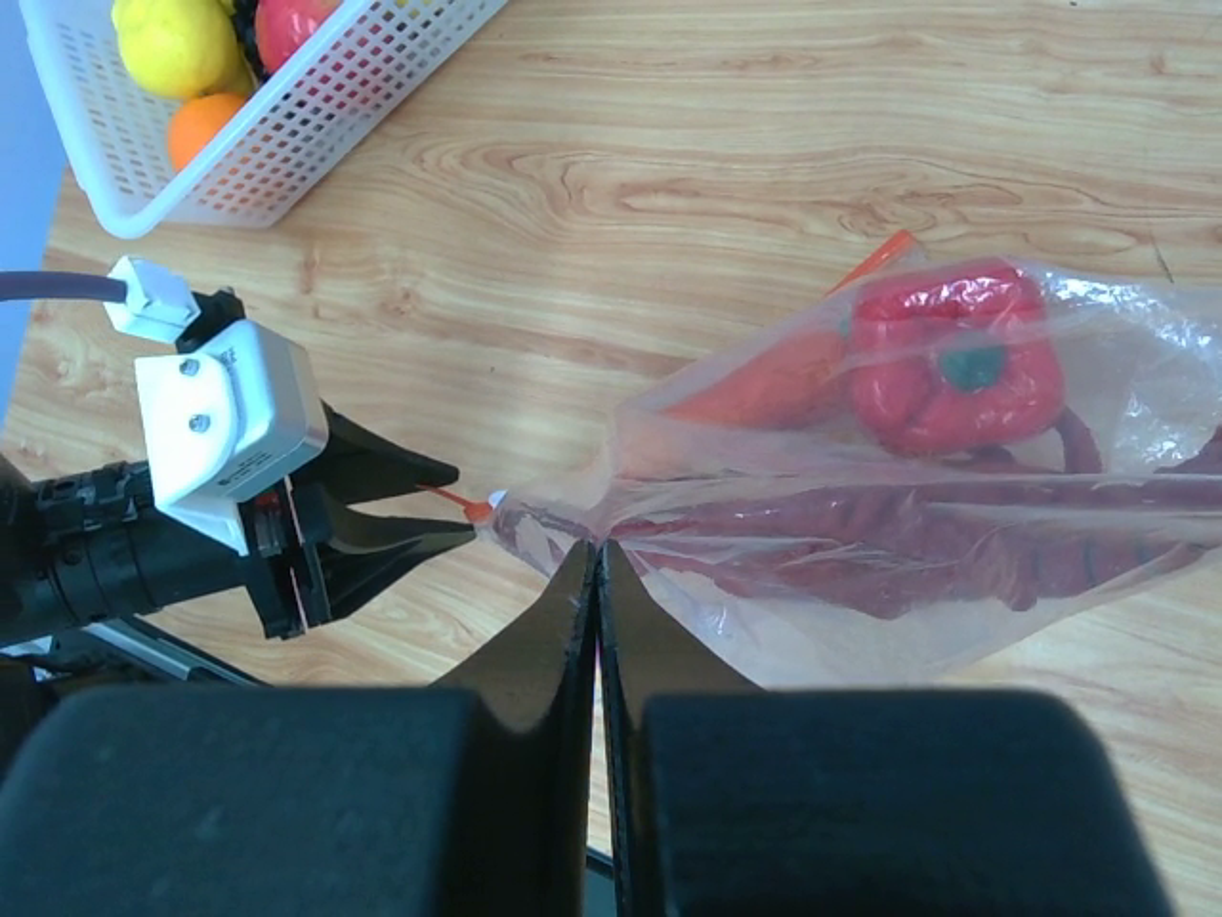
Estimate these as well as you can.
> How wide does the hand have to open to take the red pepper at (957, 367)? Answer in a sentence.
It measures about 8.3 cm.
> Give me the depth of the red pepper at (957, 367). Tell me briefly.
Maybe 32.2 cm.
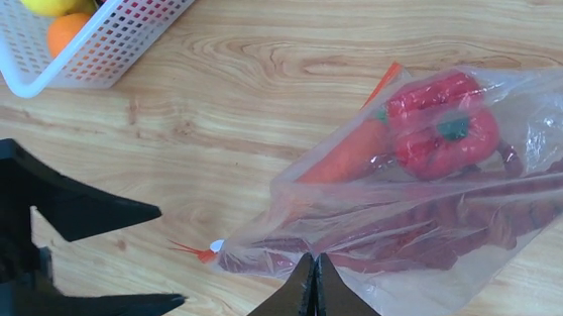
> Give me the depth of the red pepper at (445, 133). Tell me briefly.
Maybe 33.8 cm.
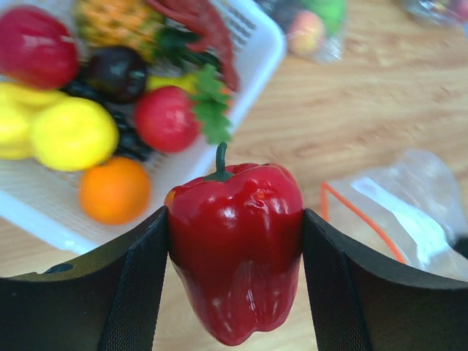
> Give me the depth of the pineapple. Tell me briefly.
Maybe 31.0 cm.
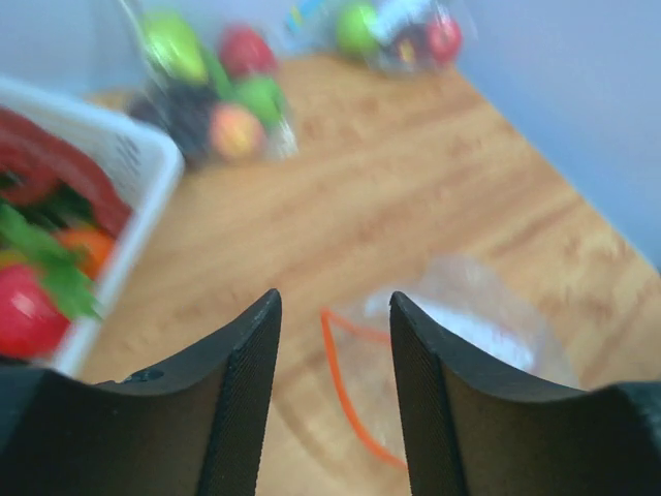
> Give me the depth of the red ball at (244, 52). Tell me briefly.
Maybe 52.4 cm.
